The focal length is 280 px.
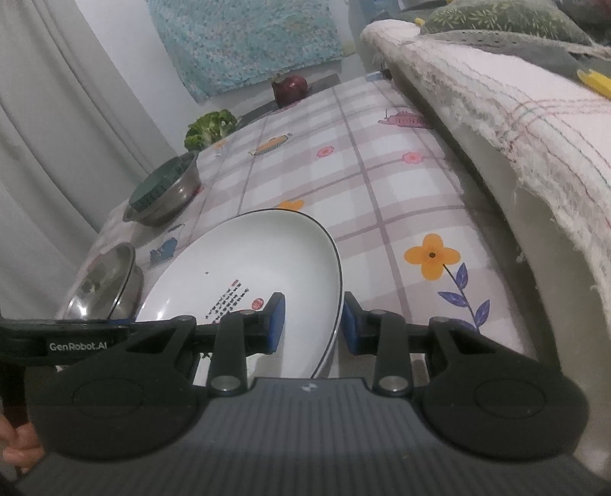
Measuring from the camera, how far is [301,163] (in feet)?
1.09

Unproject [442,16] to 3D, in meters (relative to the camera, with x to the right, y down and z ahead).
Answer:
(0.205, -0.334, 0.311)

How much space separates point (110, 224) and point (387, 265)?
2.415 feet

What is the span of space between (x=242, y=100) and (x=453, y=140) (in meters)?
2.15

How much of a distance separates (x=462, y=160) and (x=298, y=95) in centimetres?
52.4

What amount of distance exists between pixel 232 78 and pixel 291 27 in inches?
23.43

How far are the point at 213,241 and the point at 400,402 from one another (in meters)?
0.20

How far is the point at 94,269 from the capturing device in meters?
0.34

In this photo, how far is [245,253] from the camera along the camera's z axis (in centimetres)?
21.0

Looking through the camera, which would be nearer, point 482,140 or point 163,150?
point 482,140

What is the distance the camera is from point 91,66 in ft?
3.98

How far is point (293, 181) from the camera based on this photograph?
31.1 centimetres

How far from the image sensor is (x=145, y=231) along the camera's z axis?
1.438ft

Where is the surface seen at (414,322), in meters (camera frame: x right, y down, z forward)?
(0.058, 0.050, 0.145)

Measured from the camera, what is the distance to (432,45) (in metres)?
0.31

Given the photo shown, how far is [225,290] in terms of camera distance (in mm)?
201

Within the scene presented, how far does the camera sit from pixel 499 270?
0.15 meters

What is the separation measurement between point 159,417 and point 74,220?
166.2 cm

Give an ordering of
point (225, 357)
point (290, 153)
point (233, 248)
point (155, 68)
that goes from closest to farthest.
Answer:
point (225, 357) → point (233, 248) → point (290, 153) → point (155, 68)

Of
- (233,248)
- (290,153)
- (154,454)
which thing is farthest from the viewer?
(290,153)

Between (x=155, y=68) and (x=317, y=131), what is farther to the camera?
(x=155, y=68)

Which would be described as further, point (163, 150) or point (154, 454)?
point (163, 150)

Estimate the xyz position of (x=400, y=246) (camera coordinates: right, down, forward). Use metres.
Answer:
(0.061, 0.010, 0.186)
